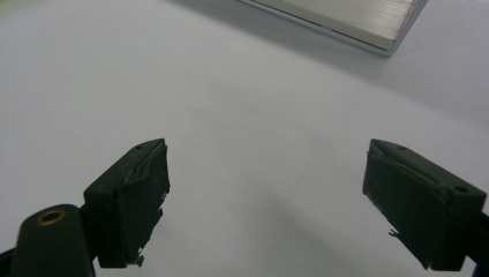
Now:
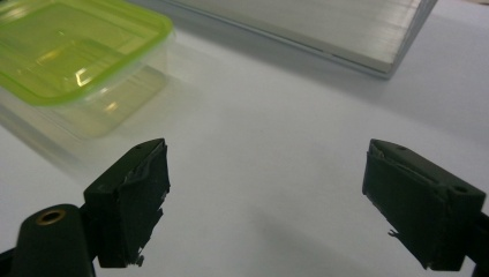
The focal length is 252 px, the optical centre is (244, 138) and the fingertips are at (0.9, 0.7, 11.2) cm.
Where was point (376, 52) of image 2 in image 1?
[377, 27]
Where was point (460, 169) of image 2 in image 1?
[461, 154]
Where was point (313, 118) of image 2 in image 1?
[310, 98]
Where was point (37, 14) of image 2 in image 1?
out of view
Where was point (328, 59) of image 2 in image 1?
[326, 34]
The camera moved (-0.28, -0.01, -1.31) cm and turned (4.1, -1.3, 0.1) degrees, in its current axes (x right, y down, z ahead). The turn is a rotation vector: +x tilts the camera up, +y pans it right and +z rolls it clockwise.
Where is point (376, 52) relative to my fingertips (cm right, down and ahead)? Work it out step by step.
In image 1: (377, 27)
Lens distortion: small
Corrected for the turn = (377, 27) rotated by (-4.1, 1.3, -0.1) degrees = (380, 46)
Disparity in y = 46 - 52 = -6 px, too small to triangulate
Depth by eye ≈ 22.5 cm
Right of the camera ≈ 12.0 cm
Down from the camera ≈ -7.7 cm
Offset = (right, down, depth) - fingertips = (12.0, -7.7, 22.5) - (0.9, 0.7, 11.2) = (11.1, -8.4, 11.3) cm
Would the fingertips close on that exact spot? no
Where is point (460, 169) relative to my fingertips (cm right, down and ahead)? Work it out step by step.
In image 1: (461, 154)
Lens distortion: small
Corrected for the turn = (461, 154) rotated by (-4.1, 1.3, -0.1) degrees = (473, 172)
Disparity in x = 473 - 460 = 13 px
Pixels from centre = 473 - 244 = 229 px
Depth = (focal length · move right - pixels from centre · move ahead) / disparity = (252 · (-0.28) - 229 · (-1.31)) / 13 = (-70.56 - (-299.99)) / 13 = 229.43 / 13 = 17.6 cm
Right of the camera ≈ 15.3 cm
Down from the camera ≈ 2.2 cm
Offset = (right, down, depth) - fingertips = (15.3, 2.2, 17.6) - (0.9, 0.7, 11.2) = (14.4, 1.5, 6.4) cm
Would the fingertips close on that exact spot? no
